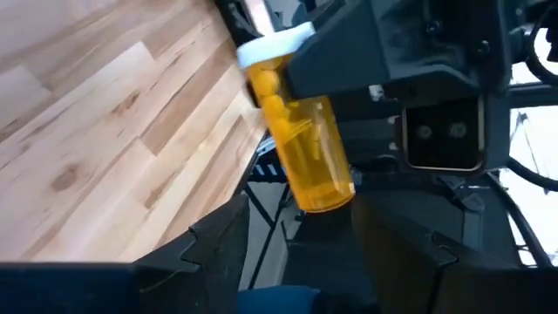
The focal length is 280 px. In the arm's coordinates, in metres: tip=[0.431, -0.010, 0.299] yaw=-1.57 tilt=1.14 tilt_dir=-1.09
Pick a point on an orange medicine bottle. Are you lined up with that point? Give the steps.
Orange medicine bottle: pixel (299, 118)
Spot straight below the gripper: left of the picture
Gap right in the picture ≈ -0.001 m
Gap up in the picture ≈ 0.035 m
Picture right, in the arm's axes = (cos(yaw), sin(yaw)) = (cos(-1.57), sin(-1.57)) = (0.001, -1.000)
Picture up, in the arm's axes = (-sin(yaw), cos(yaw)) = (1.000, 0.001)
Move = gap right · picture right + gap up · picture up = -0.001 · (0.001, -1.000) + 0.035 · (1.000, 0.001) = (0.035, 0.001) m
Goal = tip + move = (0.431, -0.010) + (0.035, 0.001) = (0.466, -0.009) m
Distance to move = √(0.035² + 0.001²) = 0.035 m
Lined up (within 0.02 m)? 0.035 ≥ 0.02, so no
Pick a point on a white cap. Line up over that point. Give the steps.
White cap: pixel (277, 44)
Spot straight below the gripper: left of the picture
Gap right in the picture ≈ -0.011 m, ignoring height (the point only appears right of the landing spot because of the viewpoint)
Gap up in the picture ≈ 0.063 m
Picture right, in the arm's axes = (cos(yaw), sin(yaw)) = (cos(-1.57), sin(-1.57)) = (0.001, -1.000)
Picture up, in the arm's axes = (-sin(yaw), cos(yaw)) = (1.000, 0.001)
Move = gap right · picture right + gap up · picture up = -0.011 · (0.001, -1.000) + 0.063 · (1.000, 0.001) = (0.063, 0.011) m
Goal = tip + move = (0.431, -0.010) + (0.063, 0.011) = (0.494, 0.001) m
Distance to move = √(0.063² + 0.011²) = 0.064 m
Lined up before the move (within 0.02 m)? 0.064 ≥ 0.02, so no
